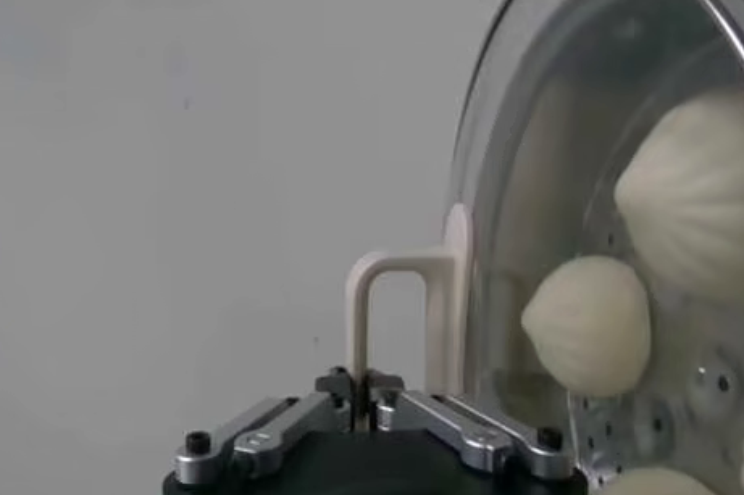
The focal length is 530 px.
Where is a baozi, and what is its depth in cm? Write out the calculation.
Pixel: (585, 316)
Edges: (585, 257), (585, 394)
Size in the image = 394 − 257 = 137 px
Physical size ≈ 7.3 cm
Distance = focal length × physical size ÷ size in the image = 530 × 7.3 ÷ 137 = 28.2 cm
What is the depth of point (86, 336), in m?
0.551
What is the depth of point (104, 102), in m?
0.515
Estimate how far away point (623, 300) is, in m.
0.267
